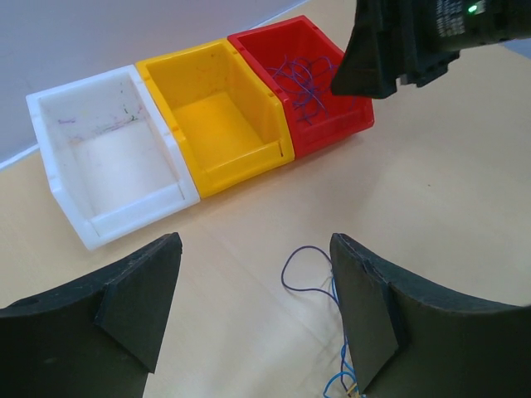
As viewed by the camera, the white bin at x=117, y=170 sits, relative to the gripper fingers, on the left.
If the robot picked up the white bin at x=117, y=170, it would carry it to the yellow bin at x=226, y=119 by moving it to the right in the frame.
